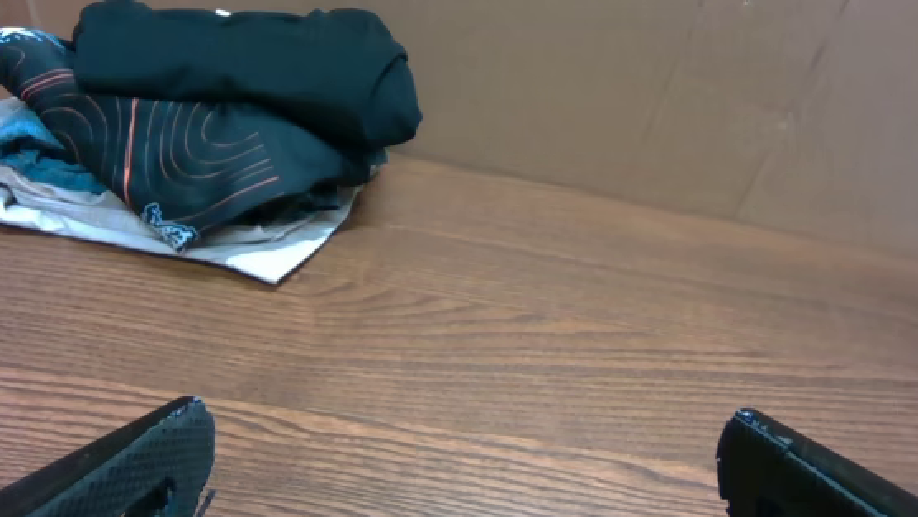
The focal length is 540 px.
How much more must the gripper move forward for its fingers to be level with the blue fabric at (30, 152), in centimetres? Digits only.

26.7

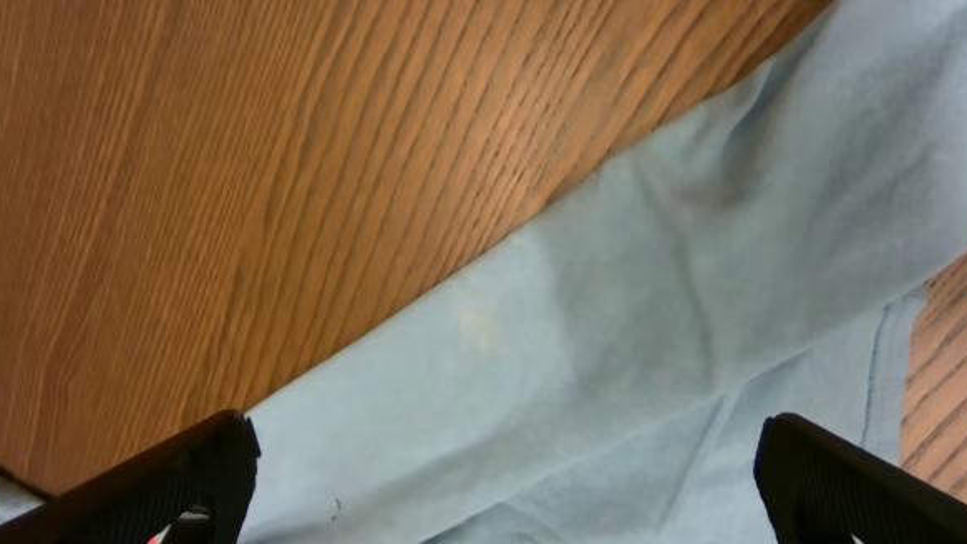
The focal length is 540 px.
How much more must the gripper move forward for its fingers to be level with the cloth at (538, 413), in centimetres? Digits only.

13.1

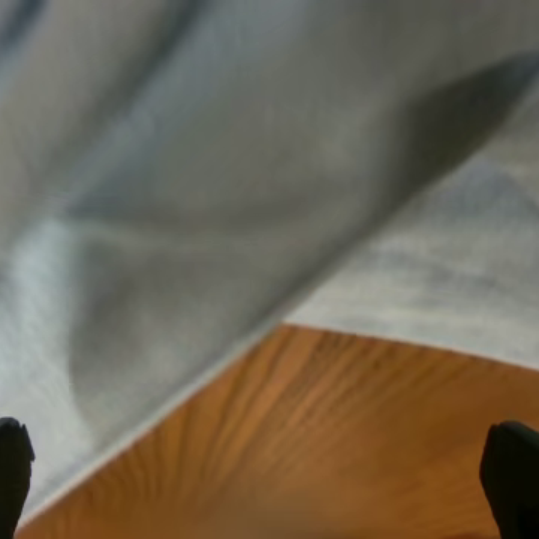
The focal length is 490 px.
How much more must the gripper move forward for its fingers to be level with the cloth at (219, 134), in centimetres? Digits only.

5.7

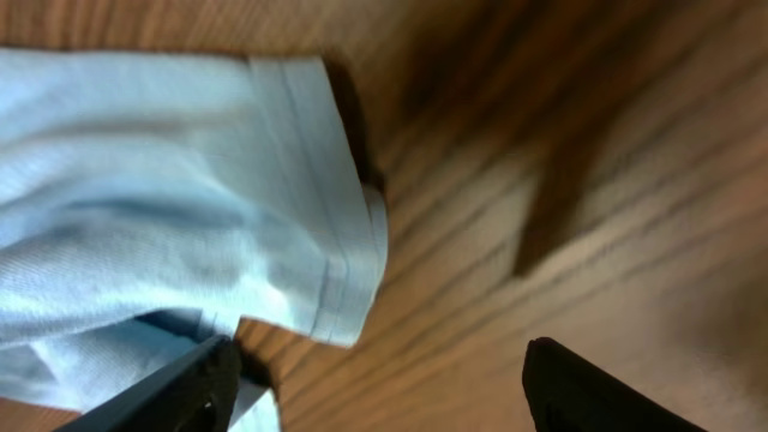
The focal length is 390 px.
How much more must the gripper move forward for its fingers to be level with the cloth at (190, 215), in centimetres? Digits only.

3.4

